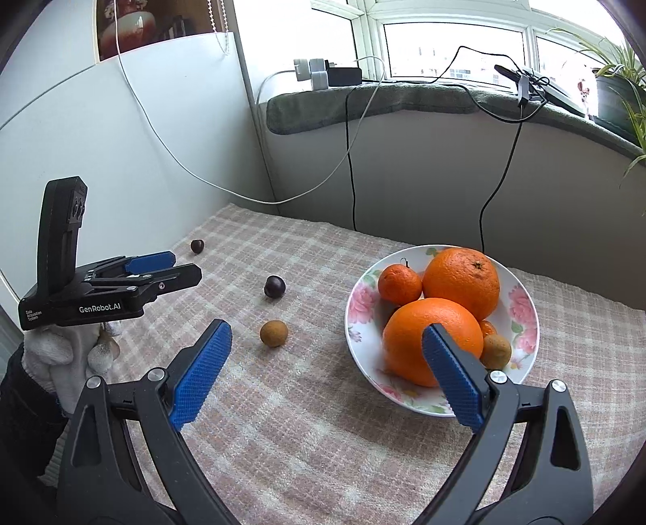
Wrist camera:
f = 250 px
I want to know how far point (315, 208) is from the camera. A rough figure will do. Around 55 cm
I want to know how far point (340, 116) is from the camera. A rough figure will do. Around 38 cm
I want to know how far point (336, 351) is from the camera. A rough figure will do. Around 21 cm
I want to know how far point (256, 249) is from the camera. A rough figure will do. Around 36 cm
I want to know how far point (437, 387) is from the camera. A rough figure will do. Around 15 cm
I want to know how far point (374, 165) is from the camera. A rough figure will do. Around 40 cm
